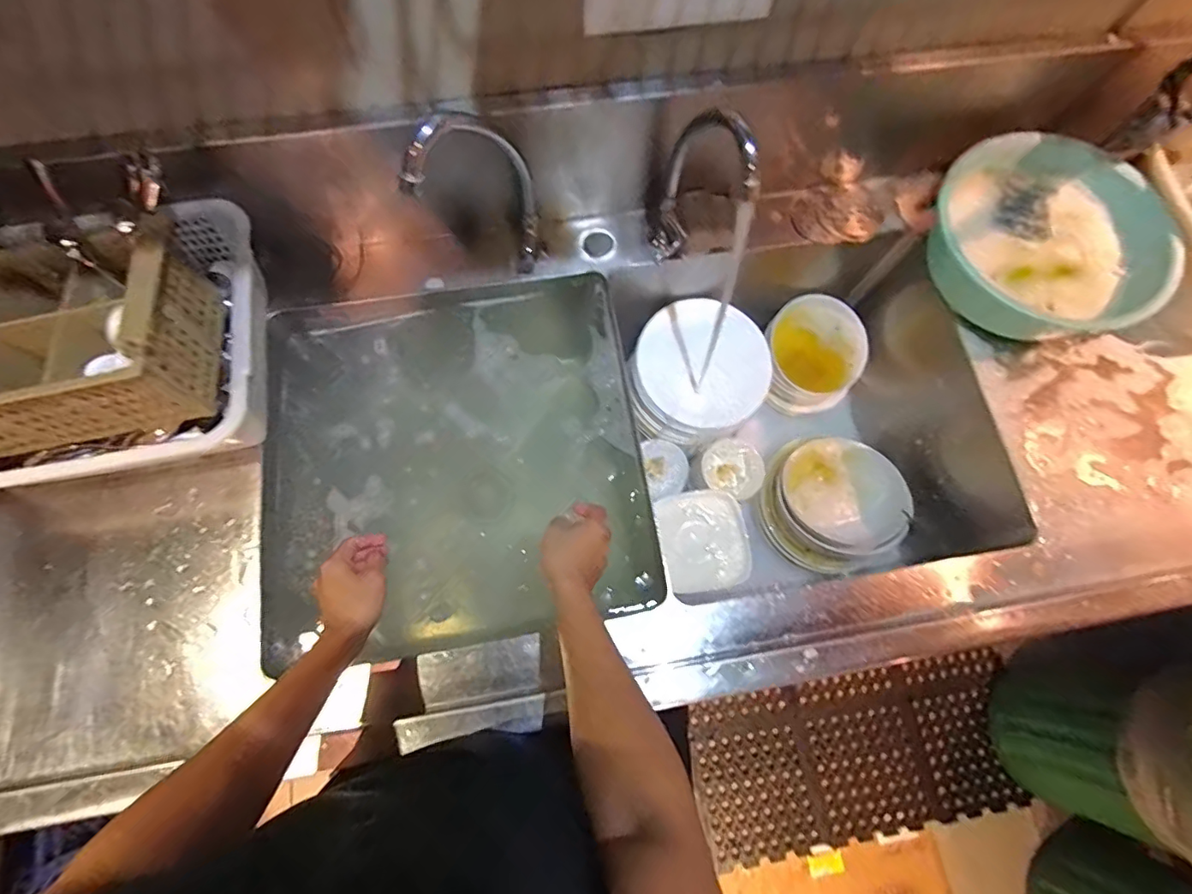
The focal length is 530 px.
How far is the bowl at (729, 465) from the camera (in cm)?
95.5
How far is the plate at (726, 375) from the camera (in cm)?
91.1
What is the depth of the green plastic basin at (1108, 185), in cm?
80.4
